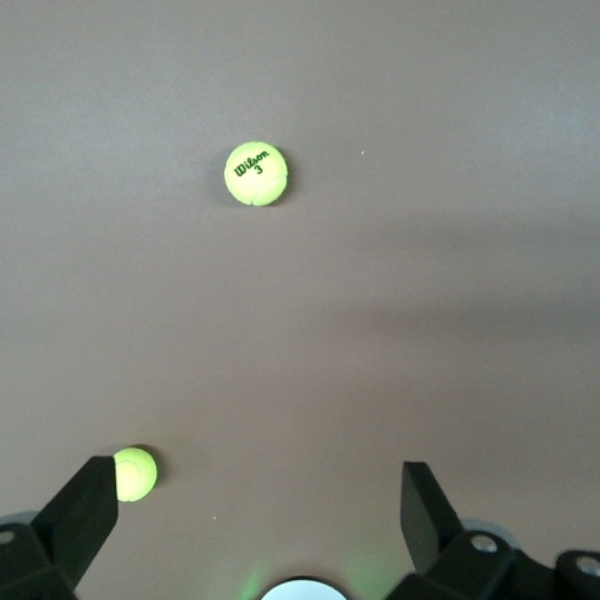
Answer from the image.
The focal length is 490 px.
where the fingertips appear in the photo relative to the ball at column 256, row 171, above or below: Below.
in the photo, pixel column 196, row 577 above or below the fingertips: Below.
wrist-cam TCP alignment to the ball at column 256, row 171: 3 cm to the left, 17 cm up.
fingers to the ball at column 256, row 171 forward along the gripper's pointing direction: 36 cm.
